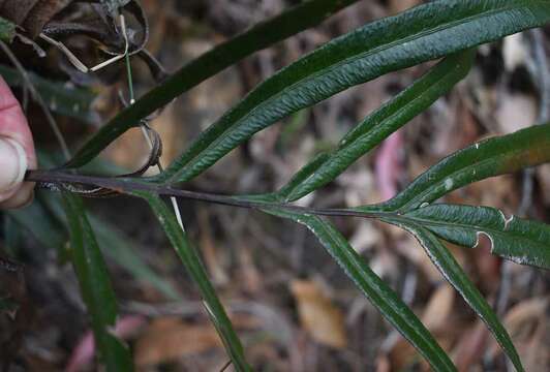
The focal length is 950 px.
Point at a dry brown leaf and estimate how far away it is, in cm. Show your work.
Location: (173, 341)
Endpoints: (134, 349), (216, 333)
Size in pixels = sqrt((216 - 134)^2 + (349 - 333)^2) = 84 px
True size ≈ 3.8 cm
Distance = focal length * true size / size in pixels = 950 * 3.8 / 84 = 43.0 cm
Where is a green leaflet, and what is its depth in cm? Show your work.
Location: (380, 125)
Endpoints: (281, 199), (474, 53)
Size in pixels = sqrt((474 - 281)^2 + (199 - 53)^2) = 242 px
True size ≈ 6.8 cm
Distance = focal length * true size / size in pixels = 950 * 6.8 / 242 = 26.7 cm
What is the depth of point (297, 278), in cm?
47.2
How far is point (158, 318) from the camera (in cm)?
44.1
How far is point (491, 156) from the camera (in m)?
0.266
